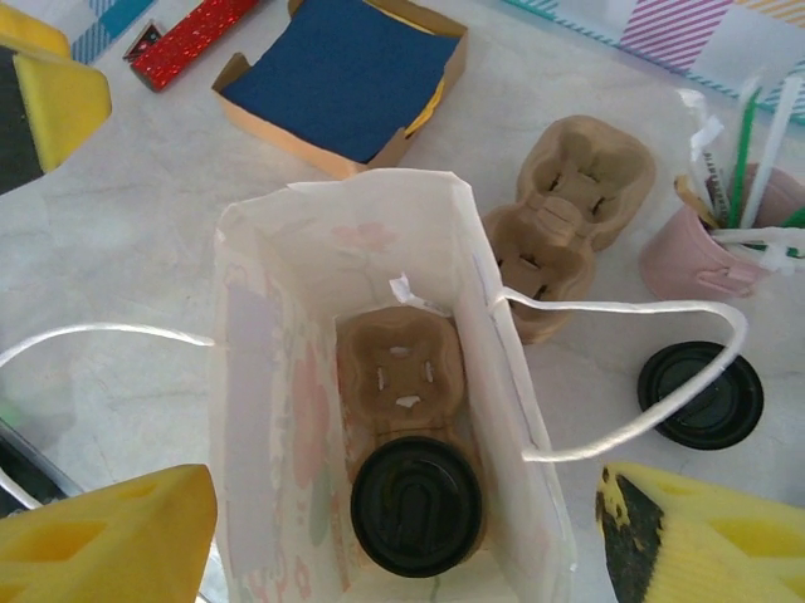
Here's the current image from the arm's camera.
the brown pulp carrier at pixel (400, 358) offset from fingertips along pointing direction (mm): 338
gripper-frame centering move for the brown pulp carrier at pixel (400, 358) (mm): 1 to the right, 187 down
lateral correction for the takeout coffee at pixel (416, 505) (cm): 1 to the right
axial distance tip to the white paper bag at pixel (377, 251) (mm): 235
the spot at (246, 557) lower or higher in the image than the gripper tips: lower
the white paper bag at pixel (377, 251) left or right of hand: left
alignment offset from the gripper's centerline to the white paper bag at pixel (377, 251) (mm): 15 to the left, 39 down
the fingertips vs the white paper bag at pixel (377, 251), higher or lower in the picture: lower
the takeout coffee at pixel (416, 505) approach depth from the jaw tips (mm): 162
